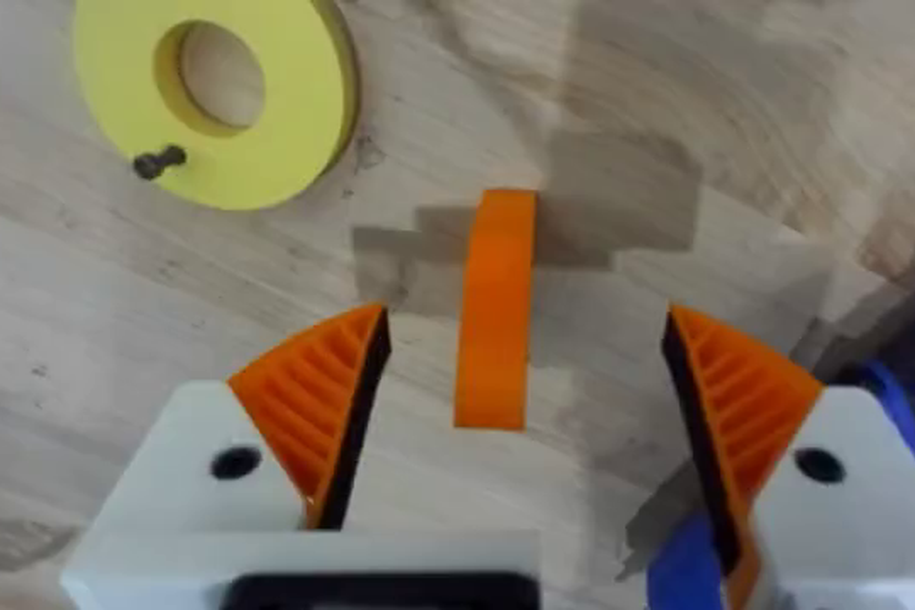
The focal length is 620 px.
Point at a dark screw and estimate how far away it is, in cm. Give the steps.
Position in the image: (155, 165)
Edges: (136, 172), (182, 149)
Size in the image = √((182 − 136)² + (172 − 149)²) = 51 px
Physical size ≈ 1.6 cm
Distance from the camera = focal length × physical size / size in the image = 620 × 1.6 / 51 = 19.5 cm
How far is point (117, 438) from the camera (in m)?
0.301
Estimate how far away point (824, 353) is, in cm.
25.9
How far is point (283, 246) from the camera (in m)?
0.249
